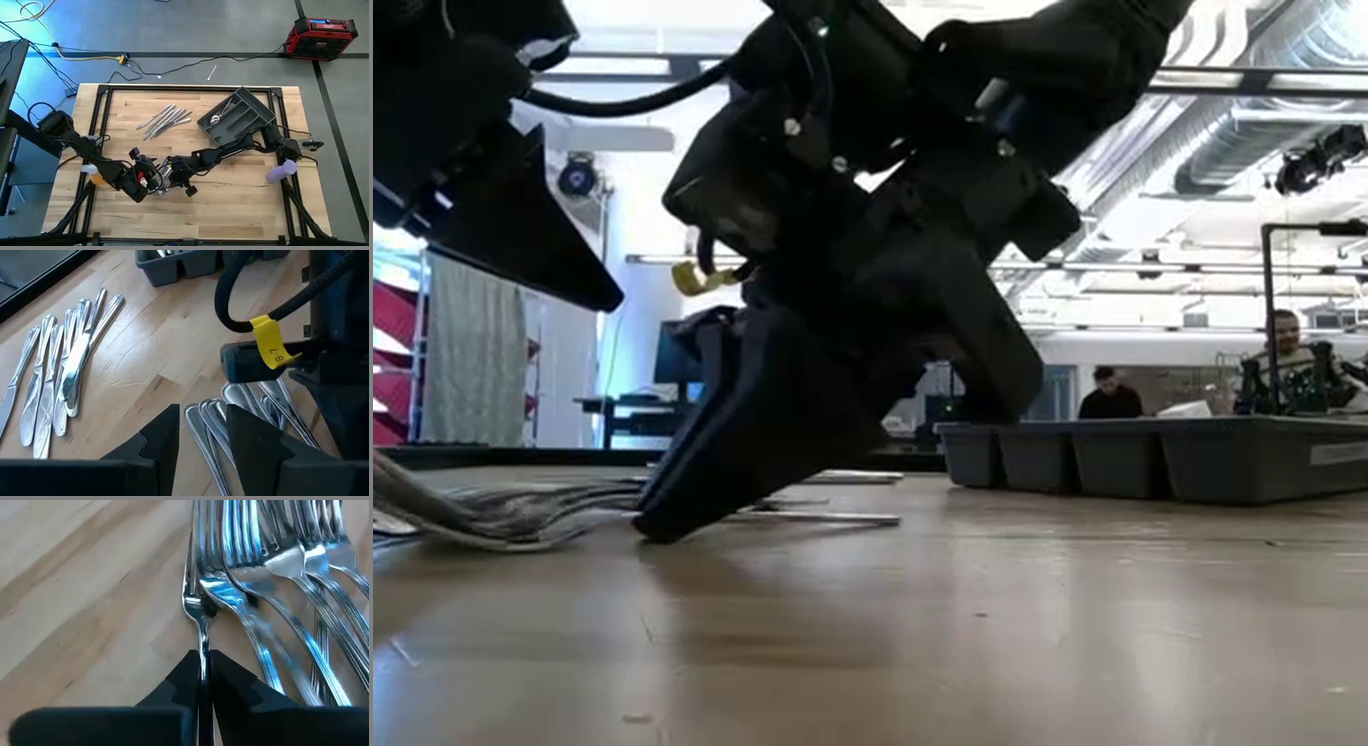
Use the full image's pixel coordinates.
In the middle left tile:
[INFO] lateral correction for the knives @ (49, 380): left
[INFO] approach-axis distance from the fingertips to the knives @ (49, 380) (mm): 151
